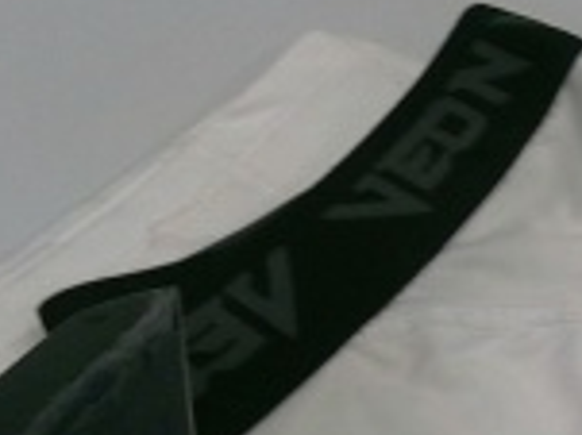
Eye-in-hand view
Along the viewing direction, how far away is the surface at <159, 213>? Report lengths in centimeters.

about 21.2 cm

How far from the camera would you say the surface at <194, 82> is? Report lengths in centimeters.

about 26.3 cm

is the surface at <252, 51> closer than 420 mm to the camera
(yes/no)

yes

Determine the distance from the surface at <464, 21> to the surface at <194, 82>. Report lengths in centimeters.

about 8.3 cm

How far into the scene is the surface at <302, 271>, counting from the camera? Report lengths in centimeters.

about 18.8 cm

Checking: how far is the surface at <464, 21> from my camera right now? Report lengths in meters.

about 0.230 m

